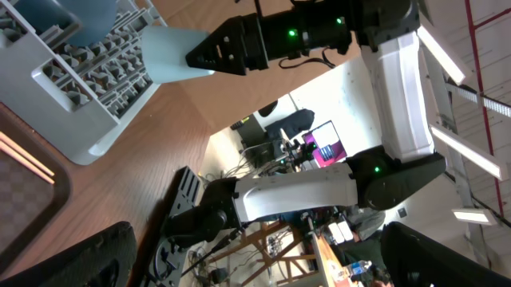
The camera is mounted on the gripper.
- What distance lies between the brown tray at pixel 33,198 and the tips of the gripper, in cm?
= 34
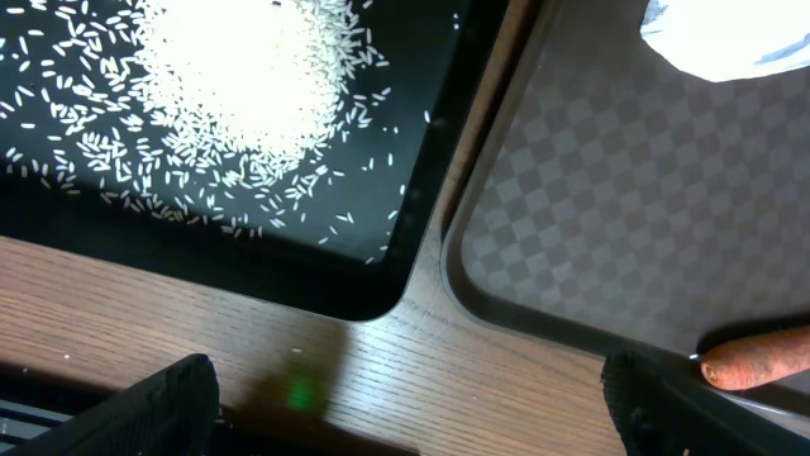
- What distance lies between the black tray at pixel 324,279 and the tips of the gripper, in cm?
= 15
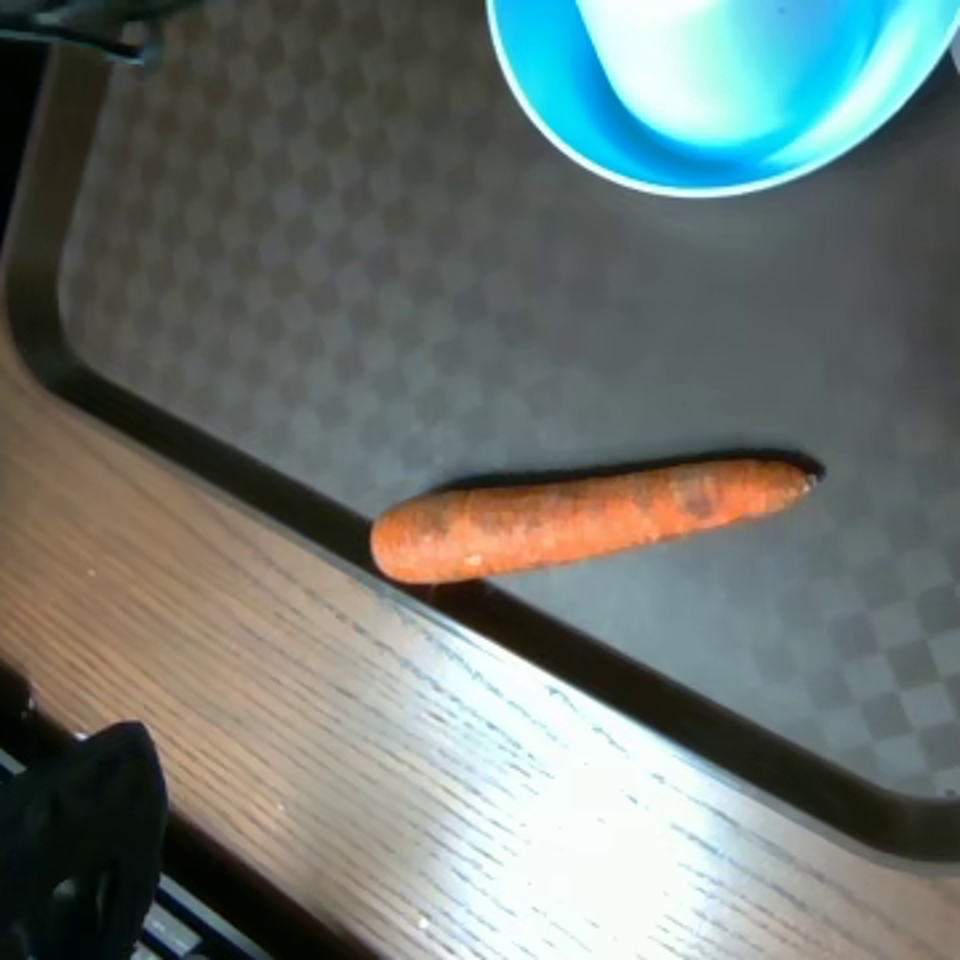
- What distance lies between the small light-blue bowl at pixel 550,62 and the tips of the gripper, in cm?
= 20
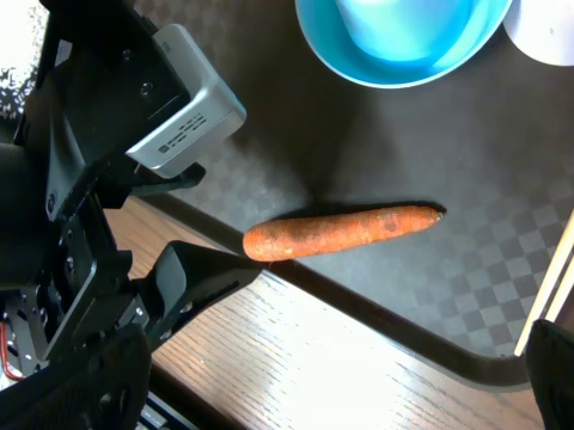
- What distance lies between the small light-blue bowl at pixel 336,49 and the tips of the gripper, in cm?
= 19
